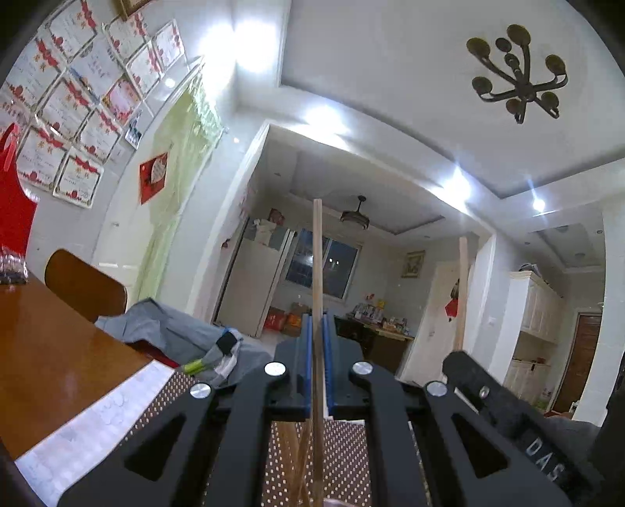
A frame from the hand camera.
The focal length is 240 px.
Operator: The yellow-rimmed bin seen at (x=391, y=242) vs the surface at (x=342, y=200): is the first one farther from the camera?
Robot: I can't find the yellow-rimmed bin in this picture.
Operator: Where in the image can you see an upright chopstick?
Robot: (x=317, y=254)
